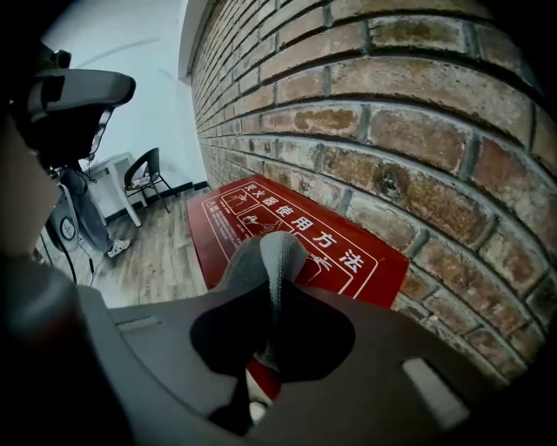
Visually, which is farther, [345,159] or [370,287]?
[345,159]

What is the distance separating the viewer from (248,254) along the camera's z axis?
0.118 metres

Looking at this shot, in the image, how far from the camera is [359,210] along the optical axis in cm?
17.4

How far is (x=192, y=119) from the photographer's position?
1157 millimetres

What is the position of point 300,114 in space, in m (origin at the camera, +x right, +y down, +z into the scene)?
(0.037, -0.175, 0.186)

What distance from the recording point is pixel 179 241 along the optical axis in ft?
2.837

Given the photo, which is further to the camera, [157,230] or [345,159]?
[157,230]

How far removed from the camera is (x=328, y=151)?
179mm

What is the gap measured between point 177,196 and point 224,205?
1.796 meters

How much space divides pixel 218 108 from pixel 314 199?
633 millimetres

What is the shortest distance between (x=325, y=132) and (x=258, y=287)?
8.34 inches

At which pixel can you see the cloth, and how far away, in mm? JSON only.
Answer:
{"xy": [275, 256], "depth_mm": 105}

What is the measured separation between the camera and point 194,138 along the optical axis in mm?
1291

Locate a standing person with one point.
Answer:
[83, 209]

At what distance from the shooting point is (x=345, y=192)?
18.4 cm

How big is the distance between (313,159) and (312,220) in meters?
0.107

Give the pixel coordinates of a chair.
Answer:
(145, 173)

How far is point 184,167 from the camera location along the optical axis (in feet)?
4.711

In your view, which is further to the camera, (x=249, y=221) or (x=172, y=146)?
(x=172, y=146)

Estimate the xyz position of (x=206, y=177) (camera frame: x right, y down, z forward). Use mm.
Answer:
(-962, -551, 1585)
